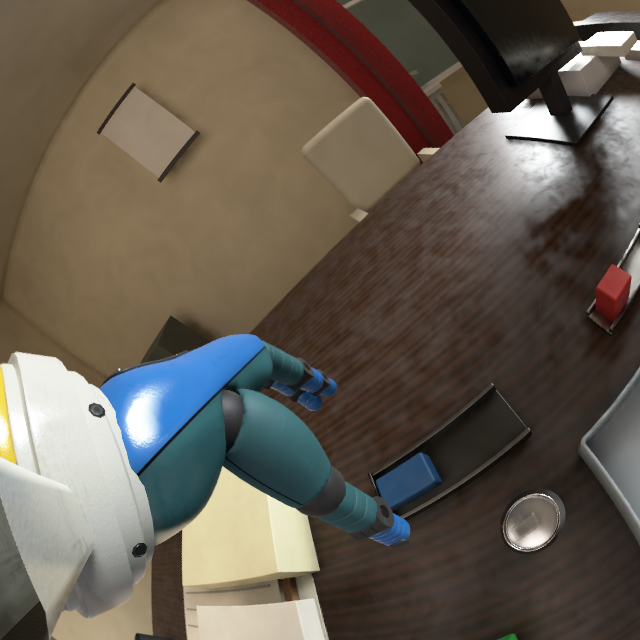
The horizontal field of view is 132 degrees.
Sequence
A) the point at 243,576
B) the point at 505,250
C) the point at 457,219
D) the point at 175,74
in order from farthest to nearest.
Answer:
1. the point at 175,74
2. the point at 457,219
3. the point at 505,250
4. the point at 243,576

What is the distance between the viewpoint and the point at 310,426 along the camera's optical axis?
21.76 inches

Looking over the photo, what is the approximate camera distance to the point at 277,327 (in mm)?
931

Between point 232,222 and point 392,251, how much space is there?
1.844m

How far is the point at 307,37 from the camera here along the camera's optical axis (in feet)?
3.661

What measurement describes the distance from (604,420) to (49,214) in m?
3.370

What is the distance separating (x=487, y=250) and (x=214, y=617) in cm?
82.4

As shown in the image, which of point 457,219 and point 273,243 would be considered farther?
point 273,243

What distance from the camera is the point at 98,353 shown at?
245.9 centimetres

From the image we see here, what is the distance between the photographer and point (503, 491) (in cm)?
24.0

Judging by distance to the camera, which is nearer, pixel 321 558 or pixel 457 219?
pixel 321 558

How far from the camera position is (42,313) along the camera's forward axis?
6.652ft

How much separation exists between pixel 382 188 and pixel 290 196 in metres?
1.053

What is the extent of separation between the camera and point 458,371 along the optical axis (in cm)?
38.8

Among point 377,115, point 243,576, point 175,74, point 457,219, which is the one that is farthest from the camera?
point 175,74

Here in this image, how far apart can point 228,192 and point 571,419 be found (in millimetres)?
2380

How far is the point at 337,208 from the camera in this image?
7.499 feet

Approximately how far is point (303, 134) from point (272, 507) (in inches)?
92.44

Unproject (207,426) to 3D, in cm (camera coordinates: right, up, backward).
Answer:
(-2.9, -2.7, -6.4)

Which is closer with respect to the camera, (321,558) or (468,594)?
(468,594)

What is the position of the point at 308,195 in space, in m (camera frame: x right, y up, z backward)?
(-0.096, 1.044, -2.177)

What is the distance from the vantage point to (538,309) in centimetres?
33.1

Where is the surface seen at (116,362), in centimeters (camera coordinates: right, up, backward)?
(-232.7, -48.6, -257.3)
